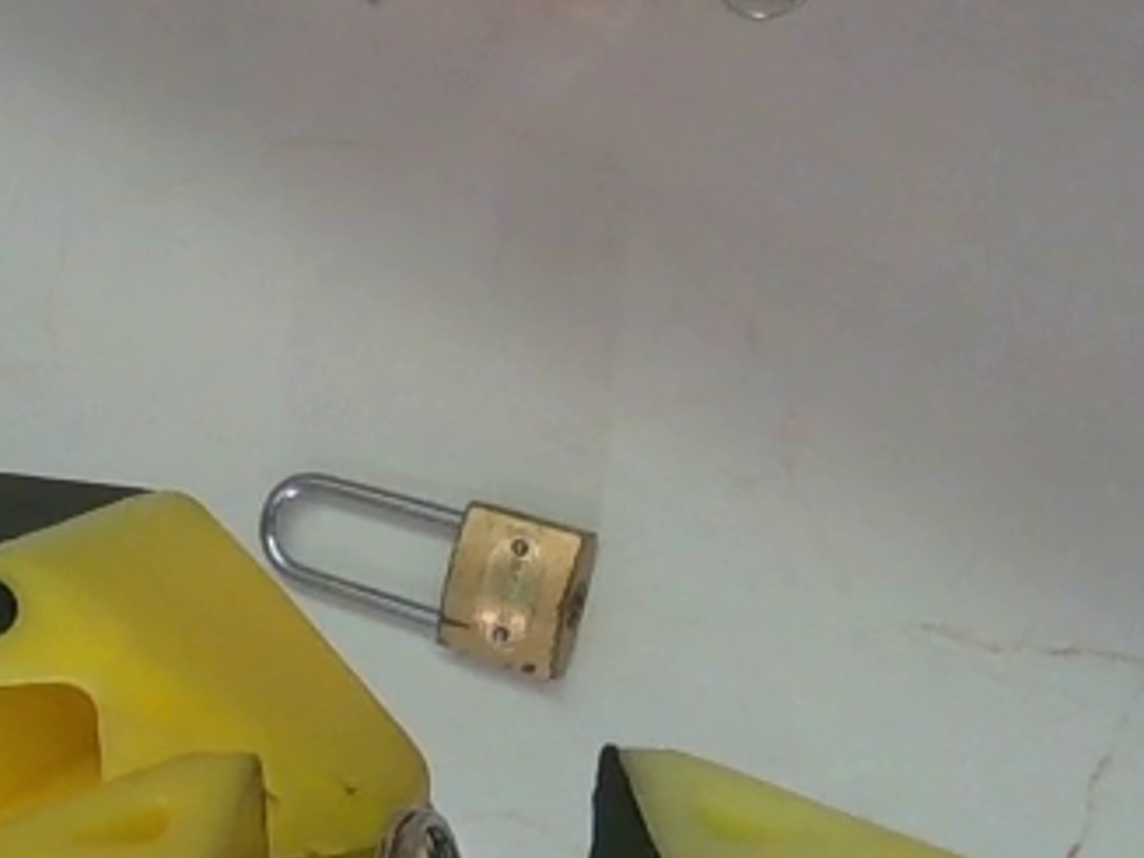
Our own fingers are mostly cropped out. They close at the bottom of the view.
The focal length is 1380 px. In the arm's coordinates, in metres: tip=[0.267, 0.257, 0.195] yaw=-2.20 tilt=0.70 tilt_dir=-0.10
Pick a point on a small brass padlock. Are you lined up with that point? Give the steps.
Small brass padlock: pixel (519, 572)
Going straight down, the gripper lands at: (804, 620)
Gap right in the image: about -0.053 m
Gap up in the image: about 0.008 m
Image right, in the arm's axes = (cos(yaw), sin(yaw)) = (cos(-2.20), sin(-2.20)) = (-0.589, -0.808)
Image up, in the arm's axes = (-sin(yaw), cos(yaw)) = (0.808, -0.589)
Move = gap right * image right + gap up * image up = -0.053 * (-0.589, -0.808) + 0.008 * (0.808, -0.589) = (0.038, 0.038) m
New position = tip + move = (0.267, 0.257) + (0.038, 0.038) = (0.305, 0.295) m
Distance to move = sqrt(0.038^2 + 0.038^2) = 0.054 m
Lined up (within 0.02 m)? 0.054 >= 0.02, so no
